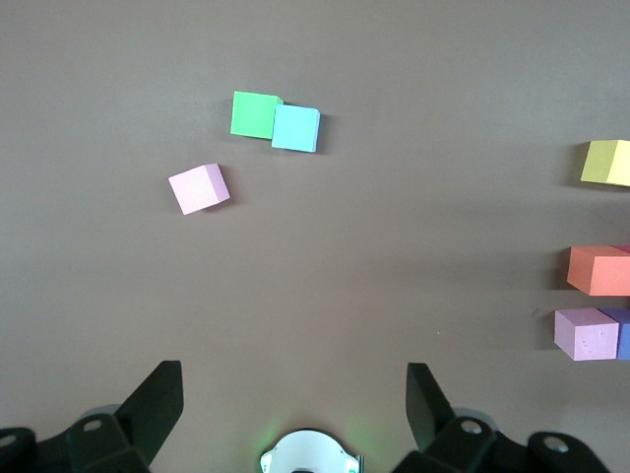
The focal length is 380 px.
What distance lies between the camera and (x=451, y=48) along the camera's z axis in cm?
55.5

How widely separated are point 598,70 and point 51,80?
84.0cm

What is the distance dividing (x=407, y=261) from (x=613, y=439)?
503 mm

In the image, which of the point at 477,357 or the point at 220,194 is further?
the point at 477,357

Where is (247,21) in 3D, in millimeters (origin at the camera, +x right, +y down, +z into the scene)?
(-106, -329, 568)

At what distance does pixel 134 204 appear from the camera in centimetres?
64.9

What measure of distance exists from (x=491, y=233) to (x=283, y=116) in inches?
14.74

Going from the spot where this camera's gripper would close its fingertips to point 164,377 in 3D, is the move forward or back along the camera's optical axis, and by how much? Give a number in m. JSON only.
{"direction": "back", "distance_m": 0.028}

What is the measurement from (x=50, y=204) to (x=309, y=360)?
53.2cm

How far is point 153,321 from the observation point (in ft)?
2.29

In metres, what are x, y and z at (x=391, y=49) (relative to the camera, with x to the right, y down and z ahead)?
(0.108, -0.282, 0.561)

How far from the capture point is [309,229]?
0.64 metres

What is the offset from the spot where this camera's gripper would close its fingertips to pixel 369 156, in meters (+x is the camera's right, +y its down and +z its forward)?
(0.091, -0.195, 0.436)

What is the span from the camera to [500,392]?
67.9 centimetres

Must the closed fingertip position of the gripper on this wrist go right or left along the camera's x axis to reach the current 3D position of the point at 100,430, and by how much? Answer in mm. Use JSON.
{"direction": "left", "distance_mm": 49}

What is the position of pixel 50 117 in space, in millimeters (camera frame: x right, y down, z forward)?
(-442, -203, 625)

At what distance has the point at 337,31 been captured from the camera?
1.841ft

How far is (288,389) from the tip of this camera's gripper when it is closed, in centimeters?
58.8

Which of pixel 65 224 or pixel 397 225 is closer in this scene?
pixel 397 225

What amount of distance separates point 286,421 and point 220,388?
0.14m

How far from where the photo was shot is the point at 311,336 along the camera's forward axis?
68.1 cm

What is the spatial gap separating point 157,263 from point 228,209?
16.6 centimetres

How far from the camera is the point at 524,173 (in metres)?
0.59

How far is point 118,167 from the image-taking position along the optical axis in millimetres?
636

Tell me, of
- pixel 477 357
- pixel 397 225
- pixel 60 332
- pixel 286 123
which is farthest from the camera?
pixel 60 332

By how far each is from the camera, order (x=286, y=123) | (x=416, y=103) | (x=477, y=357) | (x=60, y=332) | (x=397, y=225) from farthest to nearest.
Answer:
1. (x=60, y=332)
2. (x=477, y=357)
3. (x=397, y=225)
4. (x=416, y=103)
5. (x=286, y=123)
